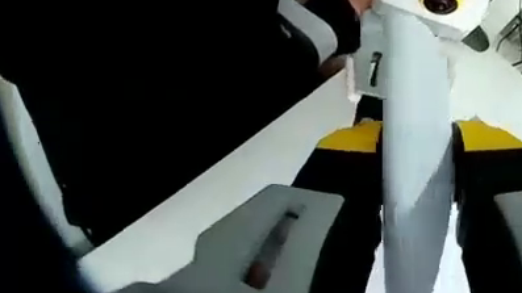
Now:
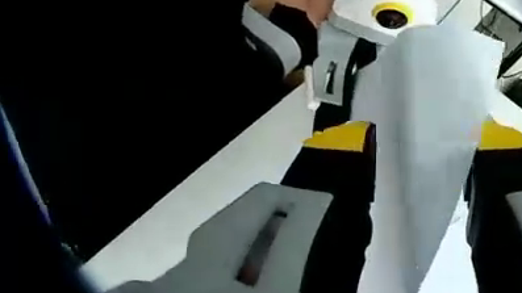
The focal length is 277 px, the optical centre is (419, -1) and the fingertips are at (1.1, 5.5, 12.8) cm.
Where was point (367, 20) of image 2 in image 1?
[414, 5]
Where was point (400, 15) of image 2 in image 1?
out of view
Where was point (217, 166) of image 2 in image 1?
[236, 161]
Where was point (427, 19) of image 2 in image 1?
[479, 1]
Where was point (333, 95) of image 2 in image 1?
[376, 87]
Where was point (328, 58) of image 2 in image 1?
[371, 47]
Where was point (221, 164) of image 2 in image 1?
[240, 159]
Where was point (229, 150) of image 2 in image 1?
[253, 143]
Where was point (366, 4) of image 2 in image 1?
out of view
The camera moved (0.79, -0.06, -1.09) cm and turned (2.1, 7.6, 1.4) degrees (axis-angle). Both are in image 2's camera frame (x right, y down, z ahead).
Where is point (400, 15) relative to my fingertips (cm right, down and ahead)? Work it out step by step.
In image 1: out of view, so can't triangulate
Depth by eye ~ 18.4 cm
Right of the camera = (x - centre x) * depth / focal length = (400 - 419) * 18.4 / 277 = -1.3 cm
Down from the camera = (y - centre y) * depth / focal length = (15 - (-1)) * 18.4 / 277 = 1.1 cm
Offset = (right, down, depth) - fingertips = (-1.3, 1.1, 18.4) - (1.1, 5.5, 12.8) = (-2.4, -4.4, 5.6) cm
Would closing now pinch that exact spot? no
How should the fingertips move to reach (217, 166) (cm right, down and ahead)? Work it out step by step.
In image 1: (236, 161)
Lens distortion: too large to triangulate
Depth by eye ~ 16.1 cm
Right of the camera ~ -17.8 cm
Down from the camera ~ 14.8 cm
Offset = (right, down, depth) - fingertips = (-17.8, 14.8, 16.1) - (1.1, 5.5, 12.8) = (-18.9, 9.3, 3.3) cm
Would closing now pinch that exact spot? no
